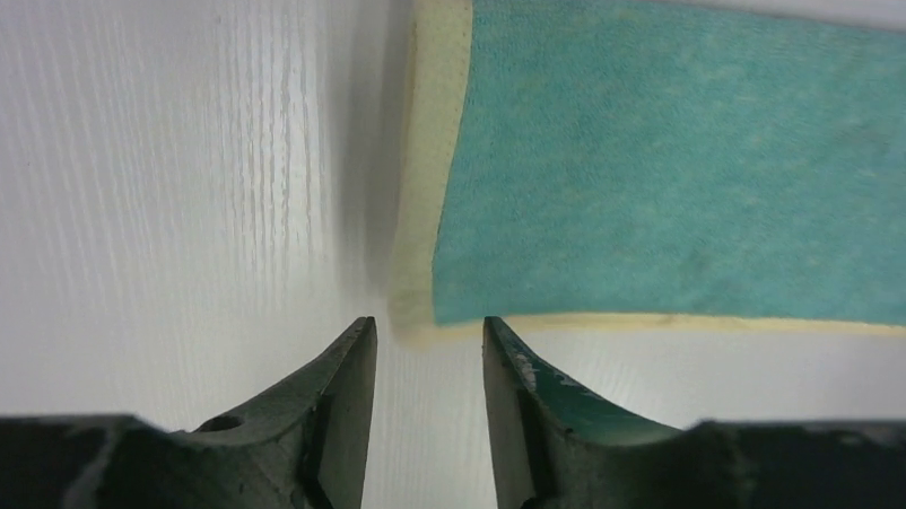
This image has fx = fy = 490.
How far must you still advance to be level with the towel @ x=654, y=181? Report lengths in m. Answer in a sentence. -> The towel @ x=654, y=181 is 0.062 m ahead.
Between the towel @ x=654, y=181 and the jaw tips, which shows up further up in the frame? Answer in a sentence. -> The towel @ x=654, y=181 is further up in the frame.
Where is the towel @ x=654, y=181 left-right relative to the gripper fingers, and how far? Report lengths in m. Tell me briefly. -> Estimate: 0.087 m to the right.
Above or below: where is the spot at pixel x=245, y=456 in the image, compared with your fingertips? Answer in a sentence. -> The spot at pixel x=245, y=456 appears below the fingertips in the image.
